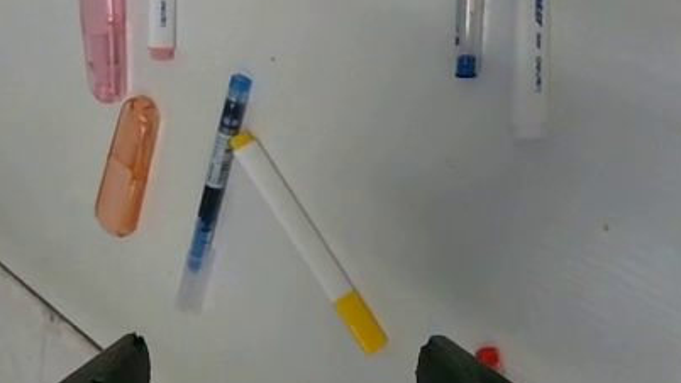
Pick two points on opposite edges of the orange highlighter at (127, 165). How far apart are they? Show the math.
Actual size ≈ 2.5 cm
Edges: (107, 161), (150, 171)
Apparent size = √((150 − 107)² + (171 − 161)²) = 44 px
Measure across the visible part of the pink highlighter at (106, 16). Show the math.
Actual size ≈ 2.4 cm
Edges: (82, 19), (126, 15)
Apparent size = √((126 − 82)² + (19 − 15)²) = 44 px
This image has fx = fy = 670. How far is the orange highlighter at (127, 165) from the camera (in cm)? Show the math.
Depth = focal length × actual size / apparent size = 670 × 2.5 / 44 = 38.1 cm
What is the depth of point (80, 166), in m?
0.407
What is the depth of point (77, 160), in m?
0.407
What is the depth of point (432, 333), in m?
0.299
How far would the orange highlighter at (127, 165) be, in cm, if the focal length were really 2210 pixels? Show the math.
Depth = focal length × actual size / apparent size = 2210 × 2.5 / 44 = 125.6 cm
